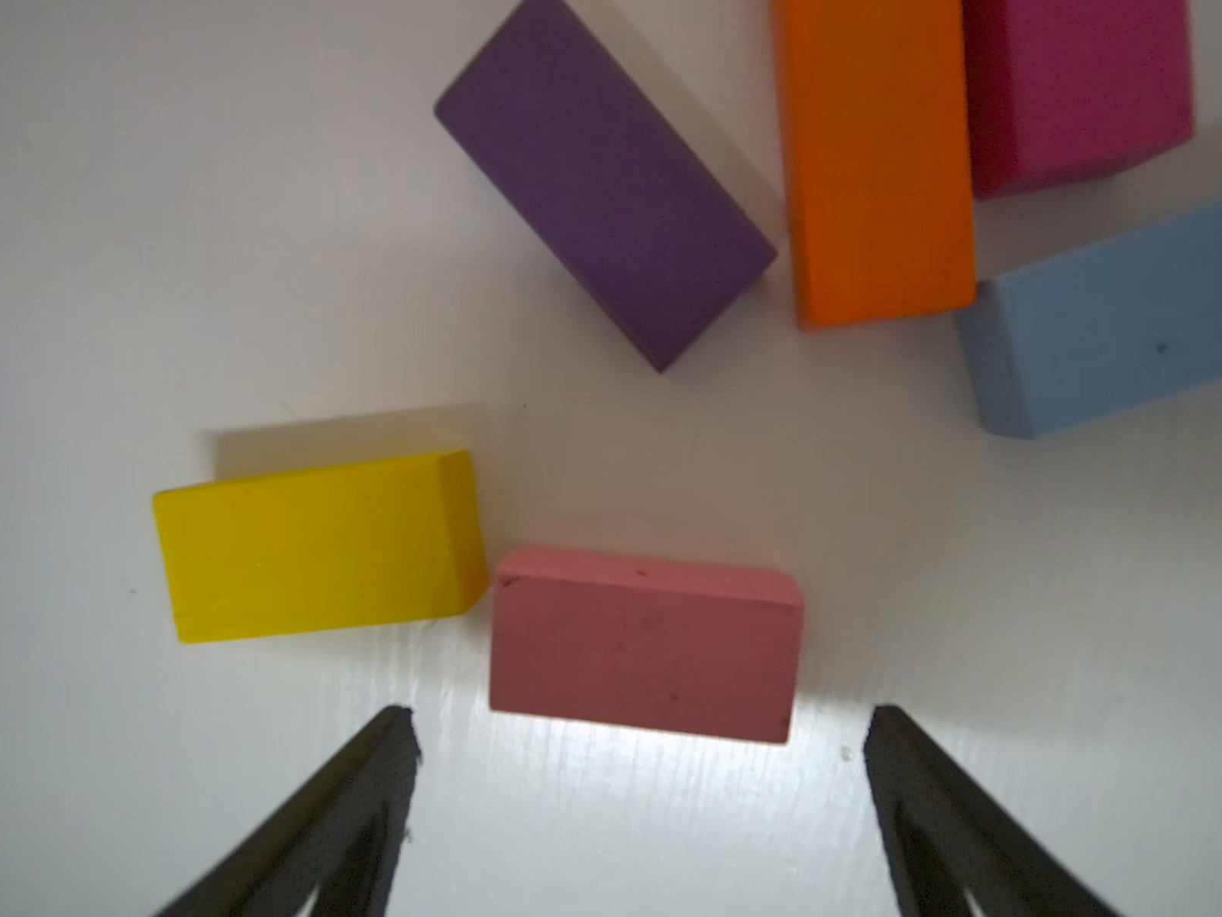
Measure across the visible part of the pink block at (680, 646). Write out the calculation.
True size ≈ 6.0 cm
Opposite edges: (492, 626), (799, 659)
Size in the image = √((799 - 492)² + (659 - 626)²) = 309 px
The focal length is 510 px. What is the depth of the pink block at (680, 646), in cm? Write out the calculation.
Depth = focal length × true size / size in the image = 510 × 6.0 / 309 = 9.9 cm
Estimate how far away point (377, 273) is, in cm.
10.6
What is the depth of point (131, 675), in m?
0.118
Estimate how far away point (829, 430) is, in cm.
11.1
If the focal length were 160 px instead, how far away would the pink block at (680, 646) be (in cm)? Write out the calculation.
Depth = focal length × true size / size in the image = 160 × 6.0 / 309 = 3.1 cm
